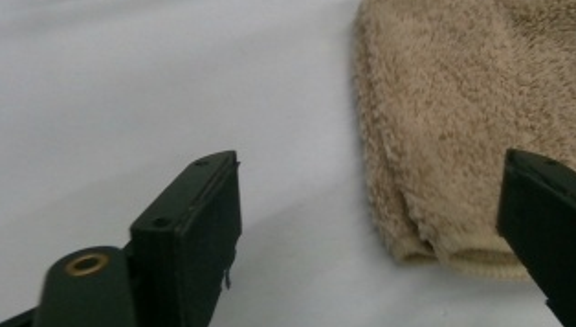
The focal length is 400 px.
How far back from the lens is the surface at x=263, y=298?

12.3 centimeters.

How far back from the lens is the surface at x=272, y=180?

14.2 centimeters.

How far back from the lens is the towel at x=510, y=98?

15.5 centimeters.

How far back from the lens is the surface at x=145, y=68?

15.9 centimeters.

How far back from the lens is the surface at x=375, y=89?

15.7 centimeters.

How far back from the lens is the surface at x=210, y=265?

8.2 centimeters.

